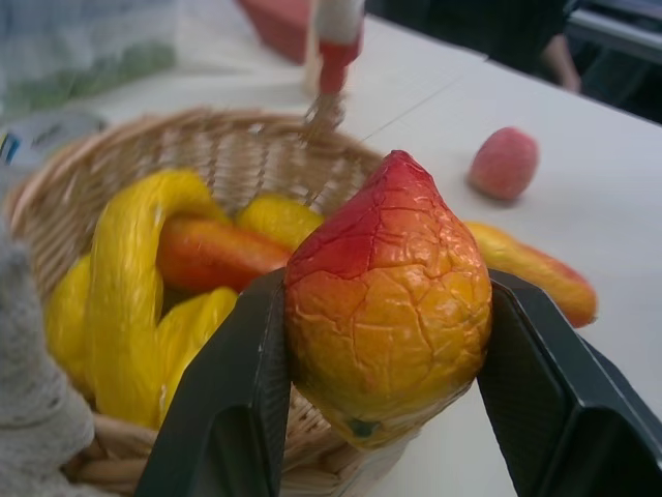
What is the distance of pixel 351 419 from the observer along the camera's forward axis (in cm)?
7.6

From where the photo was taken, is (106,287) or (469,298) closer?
(469,298)

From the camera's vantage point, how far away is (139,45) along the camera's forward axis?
0.454 m

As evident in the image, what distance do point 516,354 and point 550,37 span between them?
41.51 inches

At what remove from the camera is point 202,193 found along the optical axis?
25.6cm

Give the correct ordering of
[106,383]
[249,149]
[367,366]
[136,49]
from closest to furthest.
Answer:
[367,366], [106,383], [249,149], [136,49]

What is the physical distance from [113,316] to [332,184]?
0.515 feet

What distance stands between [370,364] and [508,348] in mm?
26

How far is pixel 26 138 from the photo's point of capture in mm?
357

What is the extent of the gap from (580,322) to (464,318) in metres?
0.247

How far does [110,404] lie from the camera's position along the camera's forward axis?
0.558 feet

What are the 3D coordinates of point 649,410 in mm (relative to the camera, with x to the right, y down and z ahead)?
(46, 23, 58)

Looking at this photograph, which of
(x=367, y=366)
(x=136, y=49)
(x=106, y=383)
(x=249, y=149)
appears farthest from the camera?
(x=136, y=49)

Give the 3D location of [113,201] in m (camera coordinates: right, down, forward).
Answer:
(-0.117, -0.026, 0.218)

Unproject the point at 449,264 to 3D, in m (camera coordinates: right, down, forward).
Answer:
(0.022, 0.003, 0.076)

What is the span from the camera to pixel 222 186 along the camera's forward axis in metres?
0.288

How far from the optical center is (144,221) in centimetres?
20.6

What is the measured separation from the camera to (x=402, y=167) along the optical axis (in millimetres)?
92

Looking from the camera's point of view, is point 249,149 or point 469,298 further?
point 249,149

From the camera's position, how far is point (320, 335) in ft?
0.242

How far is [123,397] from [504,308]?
0.159 m

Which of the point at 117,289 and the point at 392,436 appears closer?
the point at 392,436

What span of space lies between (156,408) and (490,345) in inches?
5.59
